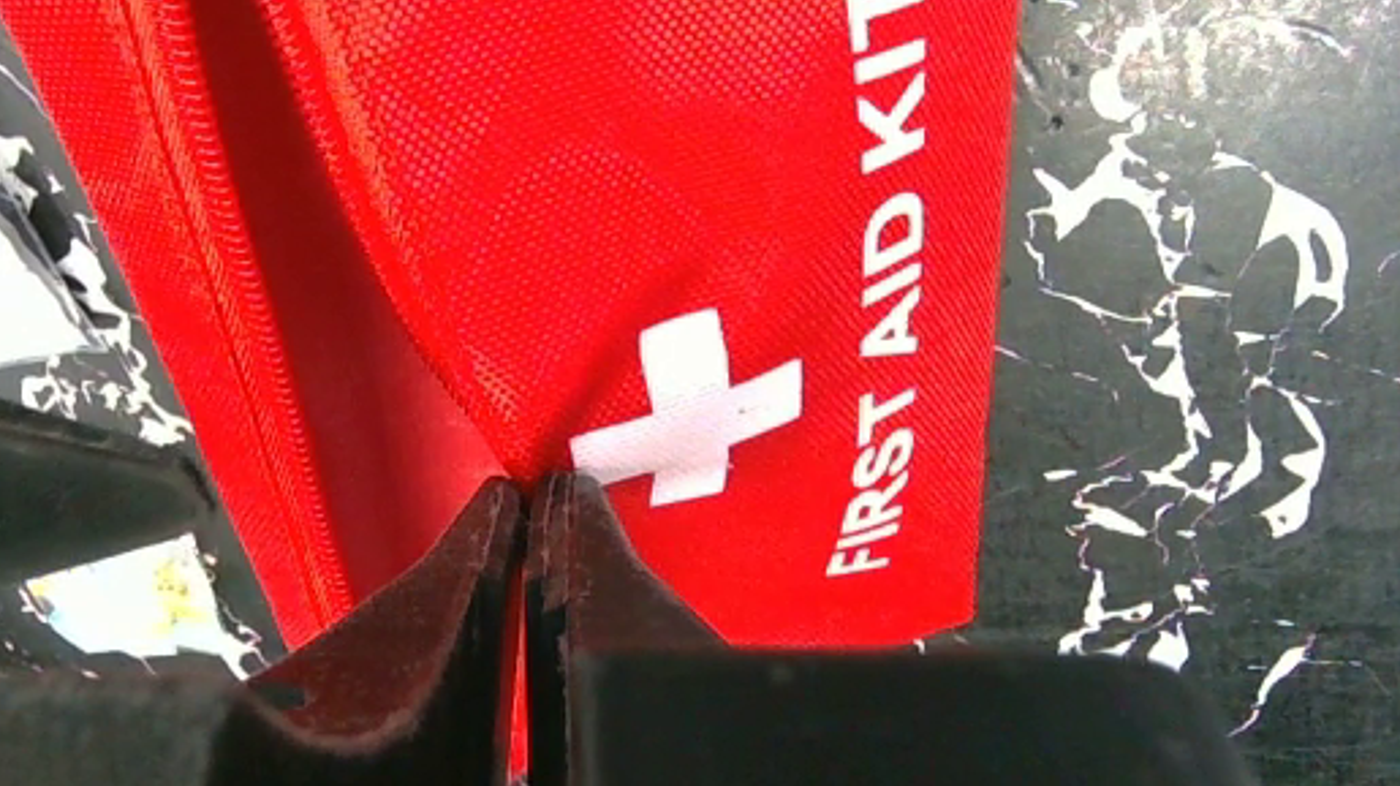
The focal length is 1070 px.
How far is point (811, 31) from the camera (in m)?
0.131
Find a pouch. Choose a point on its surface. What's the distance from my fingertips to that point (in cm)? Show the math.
Where the fingertips would meet: pixel (530, 492), depth ~ 14.9 cm
Pouch: pixel (615, 118), depth ~ 12.7 cm
Ahead = object depth - fingertip depth = 12.7 - 14.9 = -2.2 cm
Right of the fingertips ~ 1.1 cm
Down from the fingertips ~ -4.7 cm
Distance = sqrt(ahead**2 + right**2 + down**2) = sqrt((-2.2)**2 + 1.1**2 + (-4.7)**2) = 5.3 cm
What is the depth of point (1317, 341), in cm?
19.9
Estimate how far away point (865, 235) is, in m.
0.150
